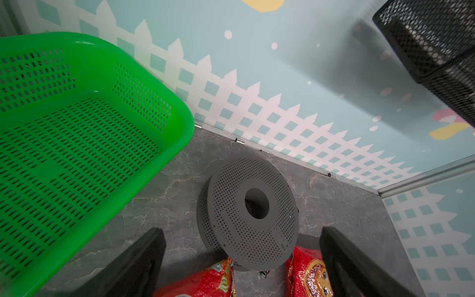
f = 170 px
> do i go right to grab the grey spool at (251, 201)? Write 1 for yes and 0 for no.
1
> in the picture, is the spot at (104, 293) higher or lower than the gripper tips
lower
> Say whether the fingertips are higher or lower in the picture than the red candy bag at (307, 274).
higher
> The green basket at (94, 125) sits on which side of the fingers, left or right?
left
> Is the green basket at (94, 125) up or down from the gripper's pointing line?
down
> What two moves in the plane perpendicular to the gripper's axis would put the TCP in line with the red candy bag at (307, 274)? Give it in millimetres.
right by 127, down by 256
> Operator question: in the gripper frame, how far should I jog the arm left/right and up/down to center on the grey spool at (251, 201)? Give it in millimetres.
right by 26, down by 177
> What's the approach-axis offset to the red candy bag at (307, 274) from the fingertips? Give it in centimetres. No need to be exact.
11
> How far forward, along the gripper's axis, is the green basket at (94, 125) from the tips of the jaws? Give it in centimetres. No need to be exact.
23
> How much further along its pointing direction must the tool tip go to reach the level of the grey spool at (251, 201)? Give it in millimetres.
206
